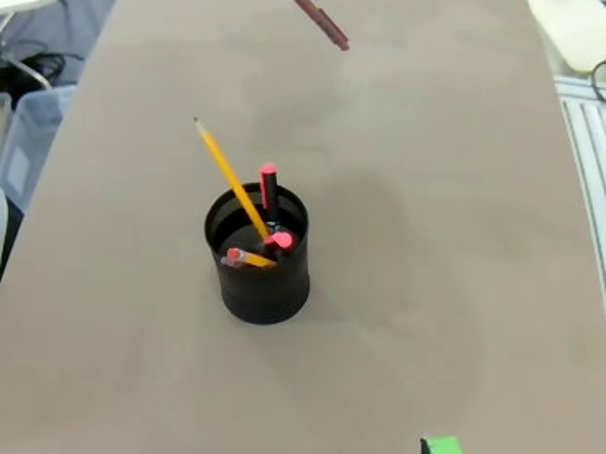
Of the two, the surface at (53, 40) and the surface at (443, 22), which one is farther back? the surface at (53, 40)
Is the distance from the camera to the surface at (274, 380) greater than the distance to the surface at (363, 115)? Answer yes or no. no
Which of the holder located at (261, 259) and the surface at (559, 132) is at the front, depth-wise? the holder located at (261, 259)
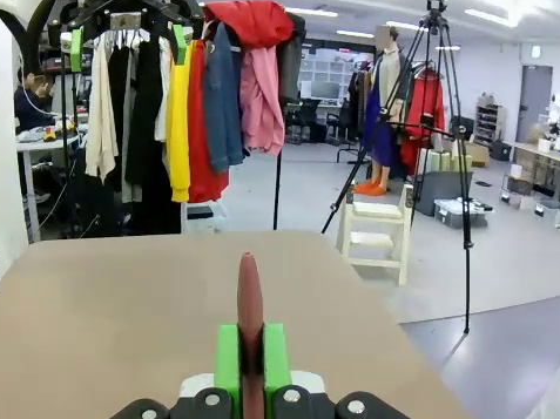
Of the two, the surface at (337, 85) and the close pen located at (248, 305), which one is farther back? the surface at (337, 85)
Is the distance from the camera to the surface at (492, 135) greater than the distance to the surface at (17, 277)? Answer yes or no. yes
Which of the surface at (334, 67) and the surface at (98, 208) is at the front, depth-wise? the surface at (98, 208)
